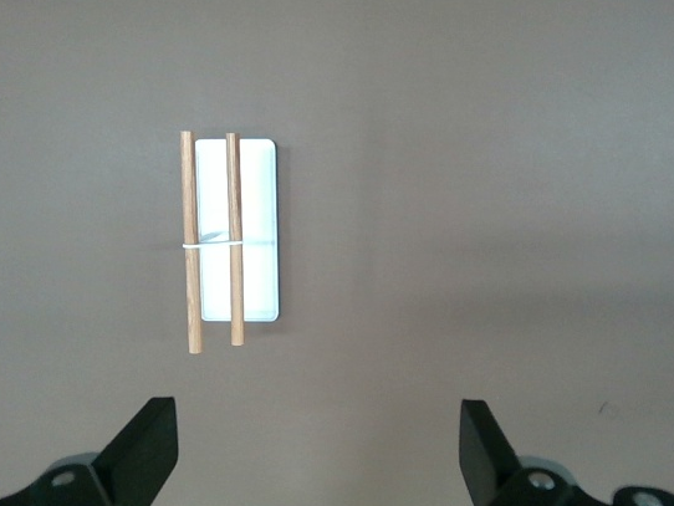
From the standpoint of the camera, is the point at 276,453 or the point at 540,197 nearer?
the point at 540,197

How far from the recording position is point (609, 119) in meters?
0.603

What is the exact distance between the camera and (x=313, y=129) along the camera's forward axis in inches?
24.51

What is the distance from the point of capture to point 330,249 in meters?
0.642

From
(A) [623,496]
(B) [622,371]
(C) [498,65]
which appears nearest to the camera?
(A) [623,496]

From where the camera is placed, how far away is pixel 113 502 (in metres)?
0.116

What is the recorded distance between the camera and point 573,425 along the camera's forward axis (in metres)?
0.658

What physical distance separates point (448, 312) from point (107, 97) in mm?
531

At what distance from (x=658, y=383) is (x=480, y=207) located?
13.67 inches

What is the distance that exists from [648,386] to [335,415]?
43.2 cm

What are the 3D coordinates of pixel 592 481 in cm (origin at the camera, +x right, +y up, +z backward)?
(36.0, -32.2, -66.8)

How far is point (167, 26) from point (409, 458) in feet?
2.174

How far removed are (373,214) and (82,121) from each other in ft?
1.317

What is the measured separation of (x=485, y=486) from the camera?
0.123 meters

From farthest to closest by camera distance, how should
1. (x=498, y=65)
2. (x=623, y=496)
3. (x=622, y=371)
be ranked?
(x=622, y=371)
(x=498, y=65)
(x=623, y=496)

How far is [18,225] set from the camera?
657mm

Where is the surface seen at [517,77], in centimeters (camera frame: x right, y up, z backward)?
(23.0, 22.3, -60.2)

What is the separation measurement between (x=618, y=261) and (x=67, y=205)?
2.422 ft

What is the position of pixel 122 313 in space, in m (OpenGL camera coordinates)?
(-0.294, -0.084, -0.666)

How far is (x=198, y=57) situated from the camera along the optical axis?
61.7 centimetres

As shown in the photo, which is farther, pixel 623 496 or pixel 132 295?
pixel 132 295

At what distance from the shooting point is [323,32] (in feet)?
1.988

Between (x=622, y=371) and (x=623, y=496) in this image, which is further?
(x=622, y=371)
